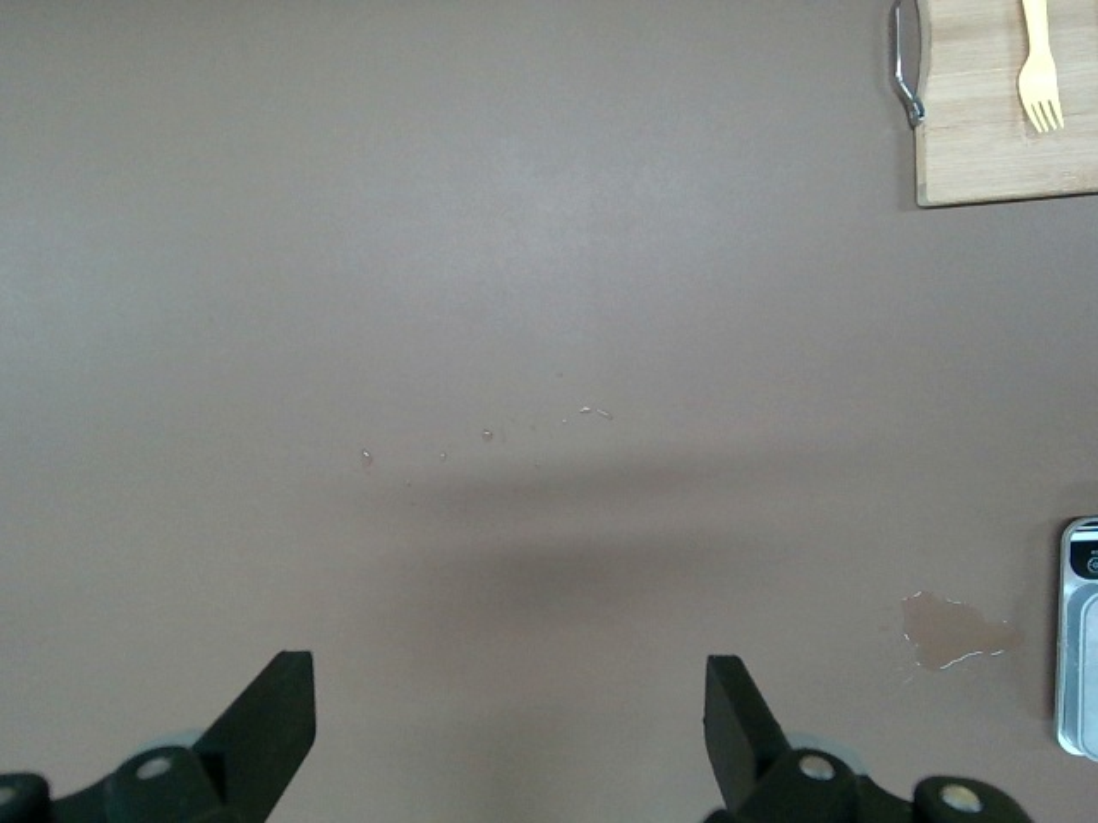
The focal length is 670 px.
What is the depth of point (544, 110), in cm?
50.7
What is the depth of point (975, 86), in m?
0.485
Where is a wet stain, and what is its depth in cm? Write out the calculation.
Position in the image: (947, 633)
Edge pixels: (905, 624), (1002, 652)
Size in the image = sqrt((1002 - 905)**2 + (652 - 624)**2) = 101 px
Physical size ~ 8.7 cm
Distance from the camera = focal length * physical size / size in the image = 670 * 8.7 / 101 = 57.7 cm
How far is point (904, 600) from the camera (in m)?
0.556
